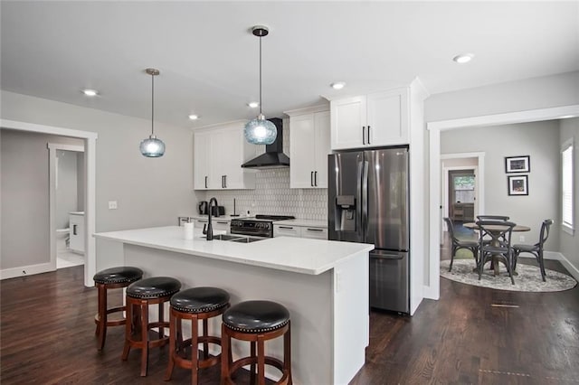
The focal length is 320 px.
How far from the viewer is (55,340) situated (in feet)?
9.40

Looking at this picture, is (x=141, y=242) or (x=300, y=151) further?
(x=300, y=151)

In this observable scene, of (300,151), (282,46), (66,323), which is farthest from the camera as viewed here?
(300,151)

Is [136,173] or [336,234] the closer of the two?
[336,234]

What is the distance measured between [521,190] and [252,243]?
6276mm

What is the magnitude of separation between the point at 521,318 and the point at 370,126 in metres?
2.60

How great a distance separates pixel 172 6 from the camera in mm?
2094

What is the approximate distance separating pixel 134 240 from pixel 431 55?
3.08m

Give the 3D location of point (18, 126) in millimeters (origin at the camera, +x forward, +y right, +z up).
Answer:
(3912, -3320, 804)

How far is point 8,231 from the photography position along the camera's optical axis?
16.6ft

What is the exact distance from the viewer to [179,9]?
83.7 inches

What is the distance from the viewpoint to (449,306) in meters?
3.70

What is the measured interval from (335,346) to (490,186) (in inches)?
249

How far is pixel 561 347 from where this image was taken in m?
2.71

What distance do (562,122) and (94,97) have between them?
754cm

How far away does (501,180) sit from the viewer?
6.66 metres

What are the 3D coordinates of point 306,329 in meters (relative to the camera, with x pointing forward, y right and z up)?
(2.14, 0.11, -0.92)

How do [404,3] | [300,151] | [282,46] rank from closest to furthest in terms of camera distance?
[404,3] < [282,46] < [300,151]

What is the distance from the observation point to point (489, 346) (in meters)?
2.73

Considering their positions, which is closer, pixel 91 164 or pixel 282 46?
pixel 282 46

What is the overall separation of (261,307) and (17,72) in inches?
137

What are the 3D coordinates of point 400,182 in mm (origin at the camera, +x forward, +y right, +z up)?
(3453, 1199, 113)

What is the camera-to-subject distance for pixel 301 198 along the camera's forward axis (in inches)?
203
